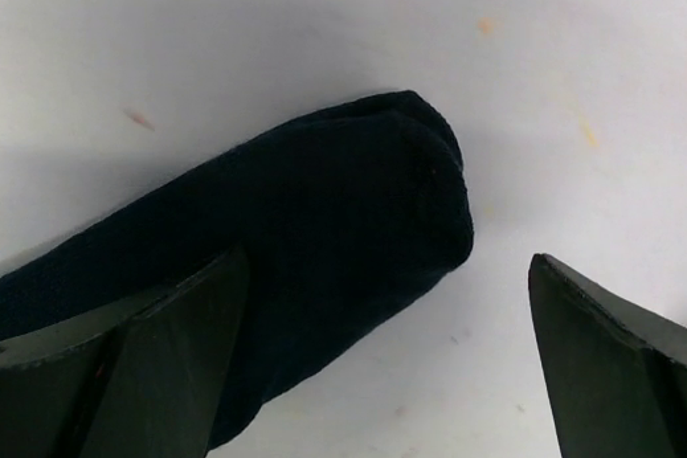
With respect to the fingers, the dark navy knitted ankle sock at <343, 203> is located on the left.
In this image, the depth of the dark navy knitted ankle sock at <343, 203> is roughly fifteen centimetres.
